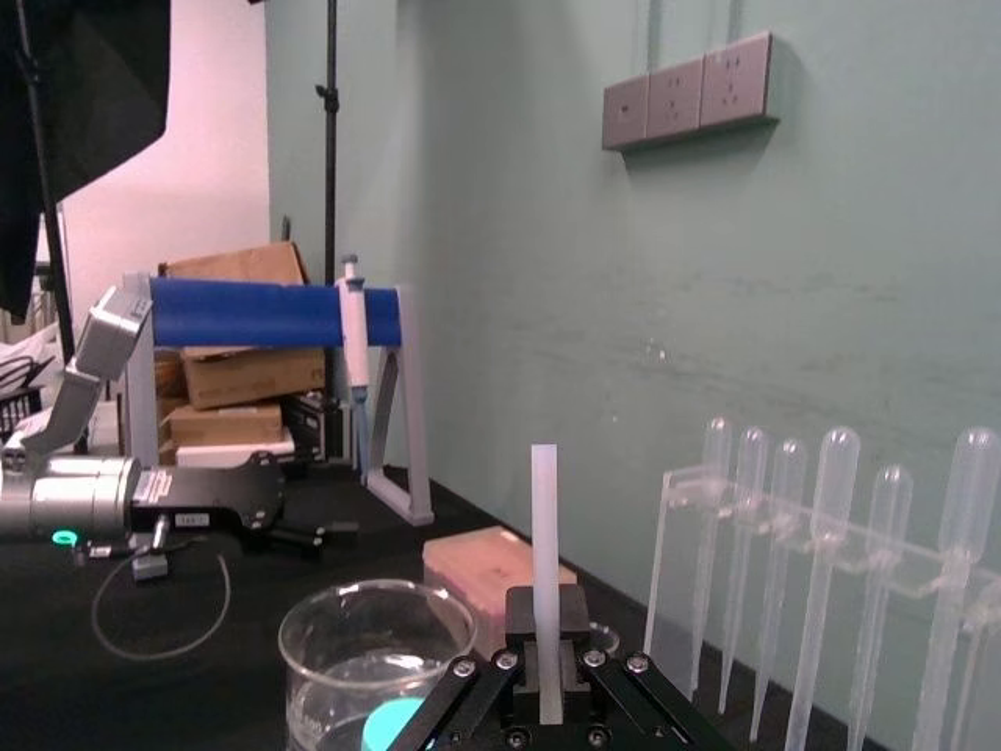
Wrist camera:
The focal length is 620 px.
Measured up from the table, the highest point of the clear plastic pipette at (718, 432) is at 22 cm.
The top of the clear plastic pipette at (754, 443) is 22 cm above the table.
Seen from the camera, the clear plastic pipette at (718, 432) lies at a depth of 32 cm.
